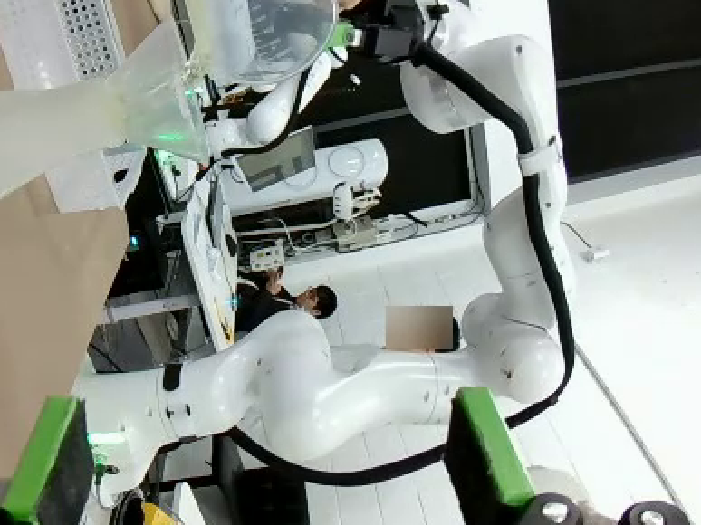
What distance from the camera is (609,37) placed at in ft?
15.229

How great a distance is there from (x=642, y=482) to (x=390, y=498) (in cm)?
131.7

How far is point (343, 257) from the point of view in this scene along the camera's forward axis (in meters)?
5.192

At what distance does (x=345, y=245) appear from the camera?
5.288 meters

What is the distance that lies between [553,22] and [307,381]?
442.6 centimetres

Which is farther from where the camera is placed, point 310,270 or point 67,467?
point 310,270

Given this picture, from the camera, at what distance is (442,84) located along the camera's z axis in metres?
0.750

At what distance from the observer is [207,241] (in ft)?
7.421

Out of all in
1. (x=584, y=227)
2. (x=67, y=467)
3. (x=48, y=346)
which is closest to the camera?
(x=67, y=467)

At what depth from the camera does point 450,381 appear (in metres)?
0.909

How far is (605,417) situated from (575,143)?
8.047 feet

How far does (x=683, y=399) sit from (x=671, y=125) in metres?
2.768

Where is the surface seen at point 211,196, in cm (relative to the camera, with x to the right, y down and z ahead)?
(-55.7, -26.4, 257.5)

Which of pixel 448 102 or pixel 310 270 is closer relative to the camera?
pixel 448 102

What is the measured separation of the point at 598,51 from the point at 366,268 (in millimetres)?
2496

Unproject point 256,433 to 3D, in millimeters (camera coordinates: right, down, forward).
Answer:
(-130, 245, 908)

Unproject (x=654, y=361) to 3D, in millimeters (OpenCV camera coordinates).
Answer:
(1858, 610, 3679)

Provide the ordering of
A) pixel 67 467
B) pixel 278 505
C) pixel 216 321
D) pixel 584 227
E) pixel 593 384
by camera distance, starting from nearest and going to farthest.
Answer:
pixel 67 467
pixel 216 321
pixel 278 505
pixel 593 384
pixel 584 227

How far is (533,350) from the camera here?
87.2 centimetres

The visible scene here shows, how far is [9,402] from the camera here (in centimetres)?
48.3

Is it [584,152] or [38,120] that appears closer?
[38,120]

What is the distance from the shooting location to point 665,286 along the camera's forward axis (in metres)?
4.207

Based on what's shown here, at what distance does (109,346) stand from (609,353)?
2.910 meters
